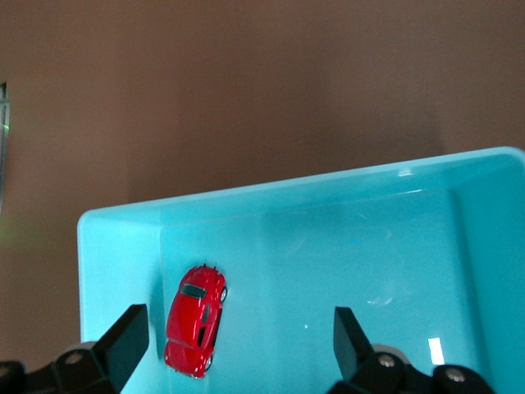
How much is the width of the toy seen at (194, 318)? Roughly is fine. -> About 4cm across.
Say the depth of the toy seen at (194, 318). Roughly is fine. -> I'd estimate 26cm.
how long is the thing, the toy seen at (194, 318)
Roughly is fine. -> About 9cm.
